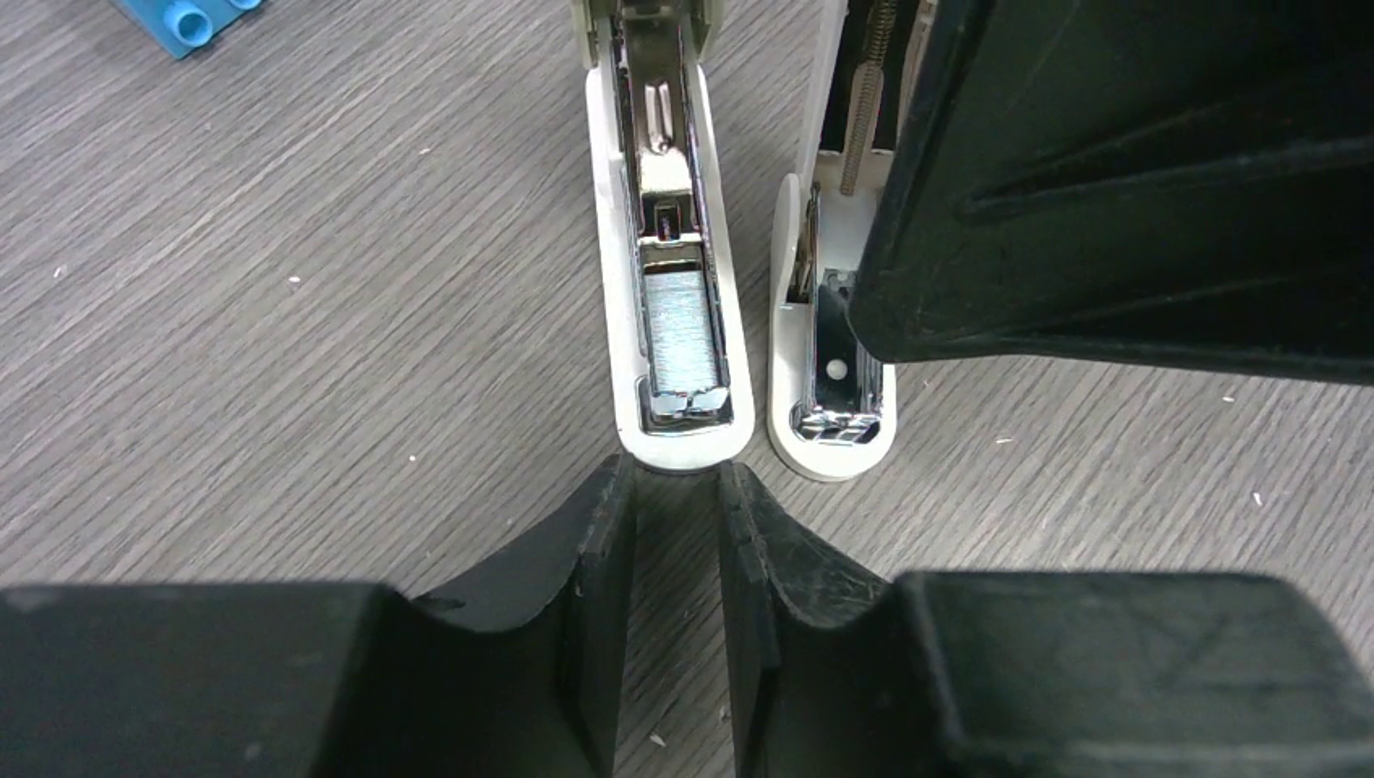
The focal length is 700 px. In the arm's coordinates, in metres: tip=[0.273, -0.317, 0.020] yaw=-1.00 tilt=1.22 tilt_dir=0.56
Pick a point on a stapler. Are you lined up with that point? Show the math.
Stapler: pixel (674, 333)
Spot straight below the gripper: (671, 476)
Gap right in the picture: about 0.000 m
Gap up in the picture: about 0.025 m
Picture right, in the arm's axes = (cos(yaw), sin(yaw)) = (cos(-1.00), sin(-1.00)) = (0.540, -0.841)
Picture up, in the arm's axes = (-sin(yaw), cos(yaw)) = (0.841, 0.540)
Move = gap right * picture right + gap up * picture up = 0.000 * (0.540, -0.841) + 0.025 * (0.841, 0.540) = (0.021, 0.014) m
Goal = tip + move = (0.273, -0.317) + (0.021, 0.014) = (0.294, -0.303) m
Length of the move = sqrt(0.021^2 + 0.014^2) = 0.025 m
Lined up (within 0.02 m)? 0.025 >= 0.02, so no
